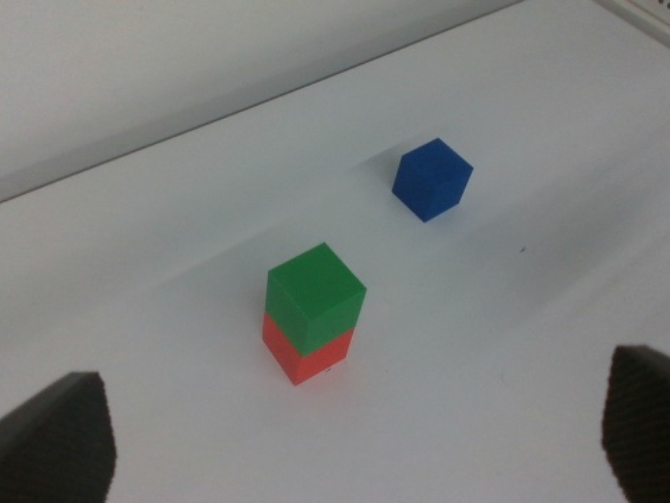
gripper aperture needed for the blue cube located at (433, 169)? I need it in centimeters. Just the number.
7.0

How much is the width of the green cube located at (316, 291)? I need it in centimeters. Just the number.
6.4

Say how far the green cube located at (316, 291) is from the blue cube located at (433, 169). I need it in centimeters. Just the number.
22.1

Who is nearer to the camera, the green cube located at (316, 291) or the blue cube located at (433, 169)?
green cube

